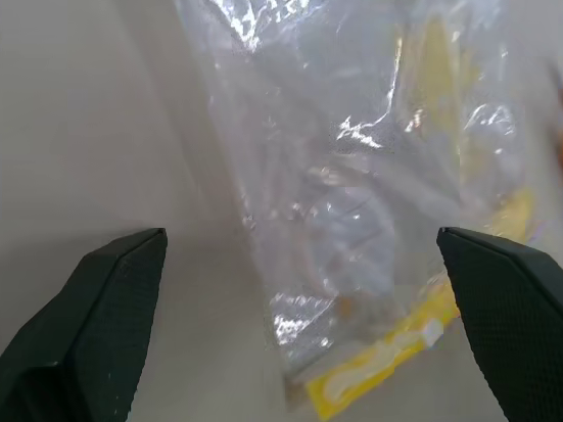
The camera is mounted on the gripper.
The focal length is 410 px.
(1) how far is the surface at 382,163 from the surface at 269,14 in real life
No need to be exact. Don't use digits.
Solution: sixty-three millimetres
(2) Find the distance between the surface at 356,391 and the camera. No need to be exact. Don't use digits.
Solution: one hundred twenty-one millimetres
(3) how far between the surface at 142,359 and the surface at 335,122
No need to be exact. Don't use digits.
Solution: eighty-nine millimetres
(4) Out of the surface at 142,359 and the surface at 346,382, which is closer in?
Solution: the surface at 142,359
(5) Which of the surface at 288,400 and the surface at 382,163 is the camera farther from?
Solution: the surface at 382,163
